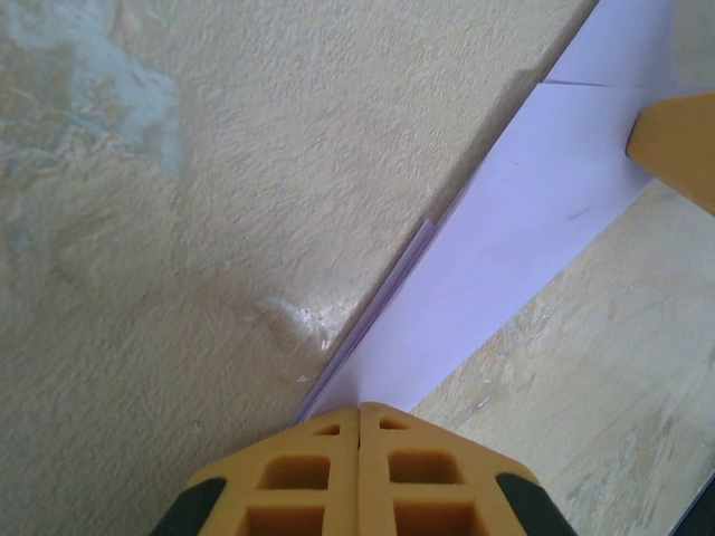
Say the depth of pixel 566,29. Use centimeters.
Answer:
Estimated at 10.4 cm.
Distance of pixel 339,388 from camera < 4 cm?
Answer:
No
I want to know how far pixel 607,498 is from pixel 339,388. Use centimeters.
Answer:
It comes to 18.1 cm.
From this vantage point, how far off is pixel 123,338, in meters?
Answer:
That's 0.064 m.
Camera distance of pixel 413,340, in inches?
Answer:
3.9 in, roughly.
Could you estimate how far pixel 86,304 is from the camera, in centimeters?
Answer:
Pixel 86,304 sits about 6.0 cm away.
